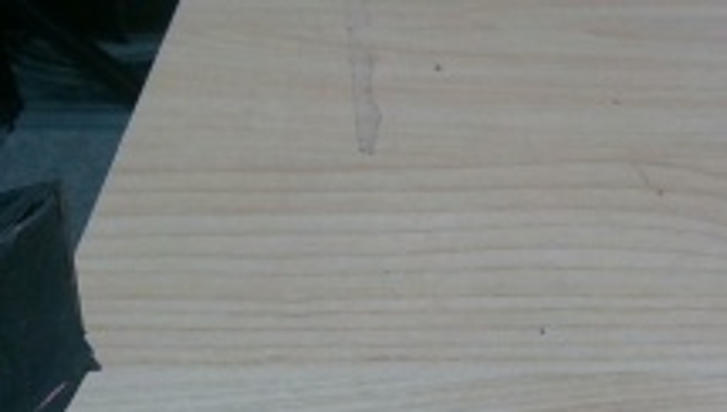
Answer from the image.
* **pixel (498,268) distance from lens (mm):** 200
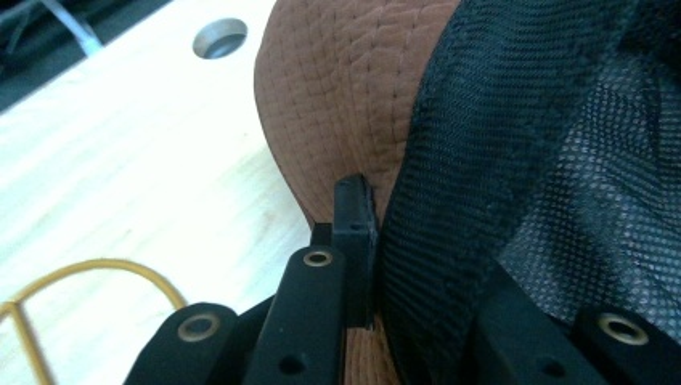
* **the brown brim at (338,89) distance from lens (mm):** 102
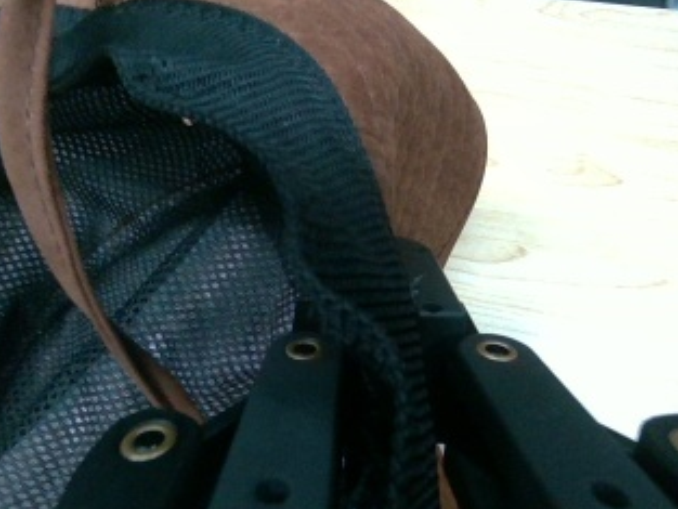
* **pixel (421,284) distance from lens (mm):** 95
